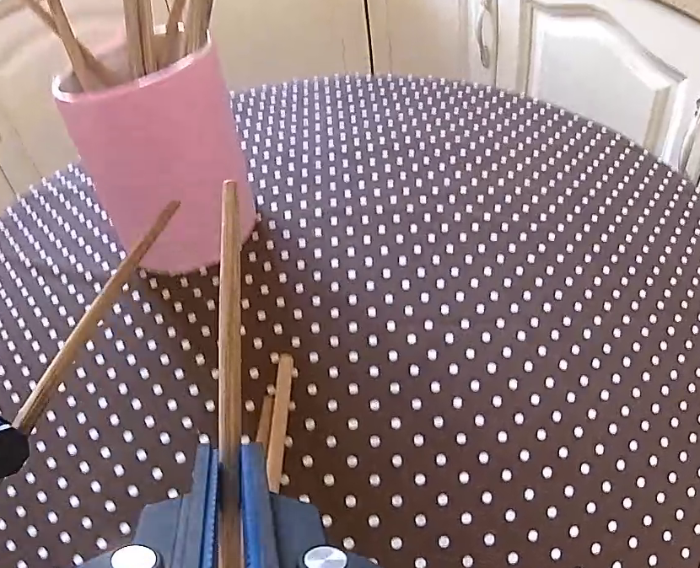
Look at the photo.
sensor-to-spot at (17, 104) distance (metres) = 0.784
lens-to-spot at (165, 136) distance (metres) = 0.208
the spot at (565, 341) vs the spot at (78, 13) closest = spot at (565, 341)
